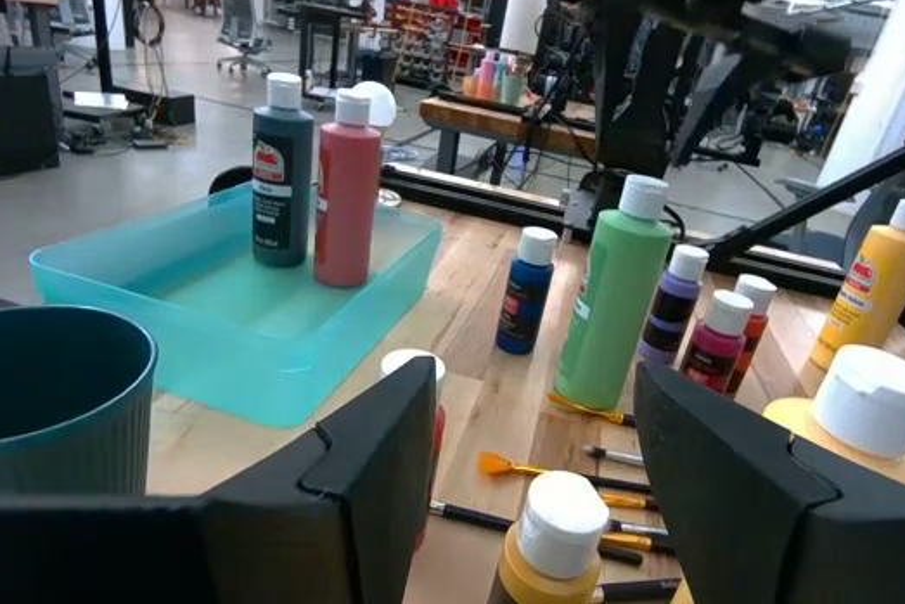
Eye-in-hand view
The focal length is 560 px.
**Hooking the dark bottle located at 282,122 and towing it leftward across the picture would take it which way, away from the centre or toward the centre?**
away from the centre

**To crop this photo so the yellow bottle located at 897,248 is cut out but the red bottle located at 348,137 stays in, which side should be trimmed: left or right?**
right

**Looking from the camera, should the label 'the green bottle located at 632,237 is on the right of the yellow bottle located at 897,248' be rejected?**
yes

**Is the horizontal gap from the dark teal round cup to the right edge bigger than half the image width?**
yes

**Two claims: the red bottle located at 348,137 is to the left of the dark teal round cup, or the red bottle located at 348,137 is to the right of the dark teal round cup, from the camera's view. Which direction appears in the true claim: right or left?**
right

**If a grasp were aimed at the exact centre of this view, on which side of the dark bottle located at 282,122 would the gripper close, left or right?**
right

